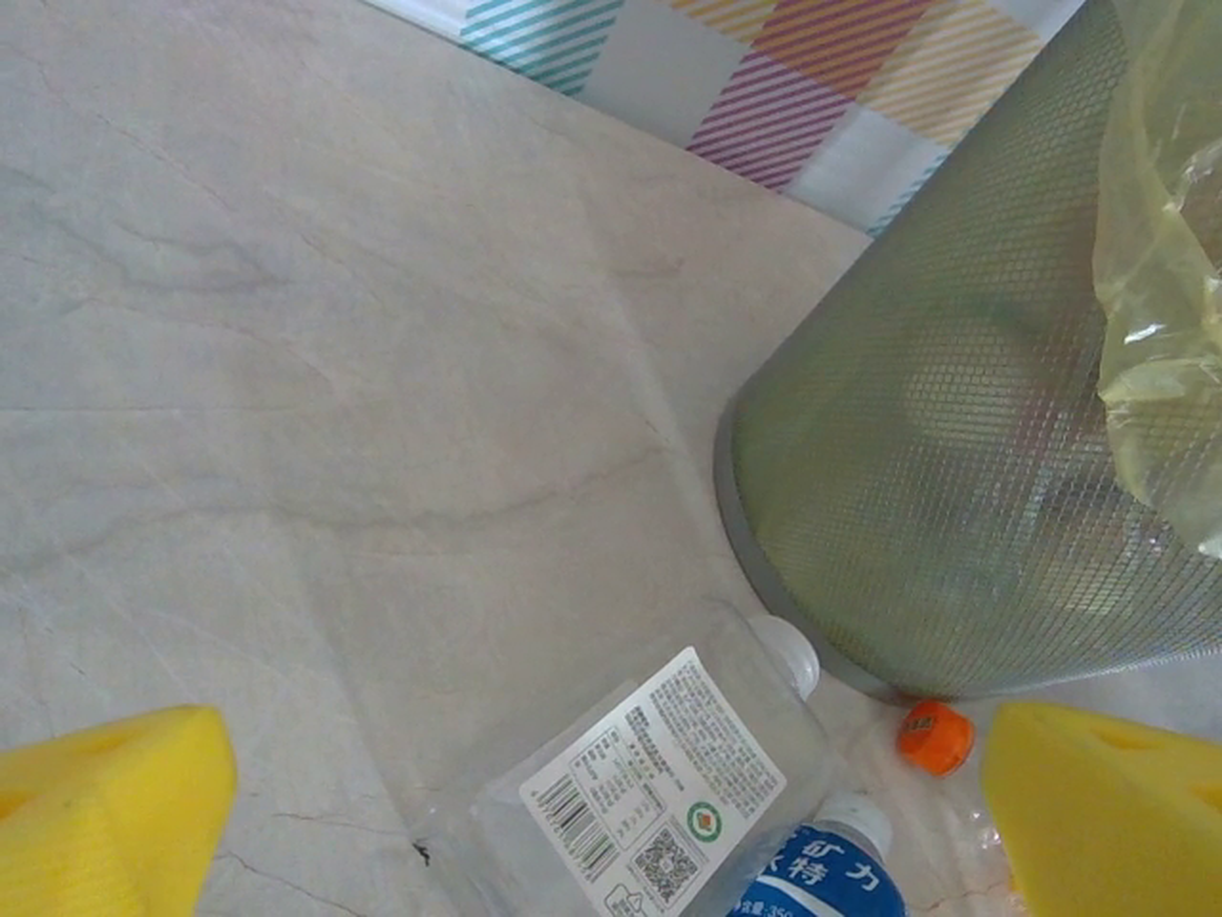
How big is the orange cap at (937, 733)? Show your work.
Actual size ≈ 2.9 cm
Edges: (918, 765), (952, 711)
Size in the image = sqrt((952 - 918)^2 + (765 - 711)^2) = 64 px
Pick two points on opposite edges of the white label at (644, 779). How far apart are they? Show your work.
Actual size ≈ 5.9 cm
Edges: (598, 724), (717, 866)
Size in the image = sqrt((717 - 598)^2 + (866 - 724)^2) = 185 px
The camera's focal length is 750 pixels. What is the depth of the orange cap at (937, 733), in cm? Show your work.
Depth = focal length * actual size / size in the image = 750 * 2.9 / 64 = 34.0 cm
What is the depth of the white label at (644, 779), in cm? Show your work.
Depth = focal length * actual size / size in the image = 750 * 5.9 / 185 = 23.9 cm
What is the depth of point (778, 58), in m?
0.495
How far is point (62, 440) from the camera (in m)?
0.265
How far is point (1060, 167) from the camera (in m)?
0.229
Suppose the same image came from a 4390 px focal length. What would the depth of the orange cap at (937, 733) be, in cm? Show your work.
Depth = focal length * actual size / size in the image = 4390 * 2.9 / 64 = 198.9 cm
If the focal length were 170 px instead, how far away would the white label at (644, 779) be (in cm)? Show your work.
Depth = focal length * actual size / size in the image = 170 * 5.9 / 185 = 5.4 cm
